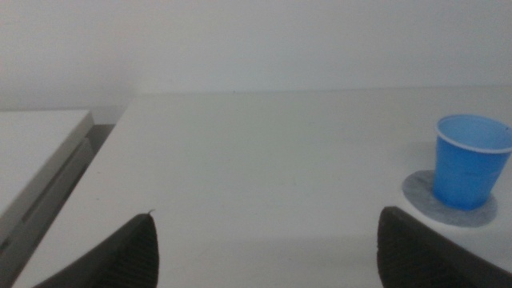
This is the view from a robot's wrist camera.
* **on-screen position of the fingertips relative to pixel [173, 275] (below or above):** above
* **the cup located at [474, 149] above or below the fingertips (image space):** above
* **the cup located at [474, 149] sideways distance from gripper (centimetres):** 18.0 to the right
